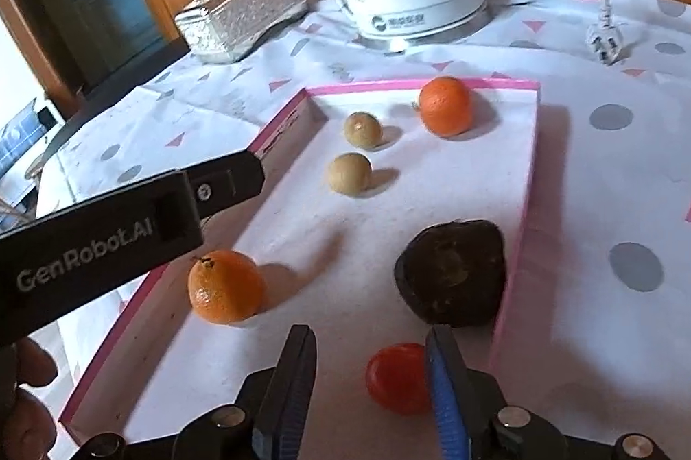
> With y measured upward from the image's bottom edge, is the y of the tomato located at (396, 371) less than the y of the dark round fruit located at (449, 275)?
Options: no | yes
yes
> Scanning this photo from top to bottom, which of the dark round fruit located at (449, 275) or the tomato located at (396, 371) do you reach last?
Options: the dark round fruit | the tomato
the tomato
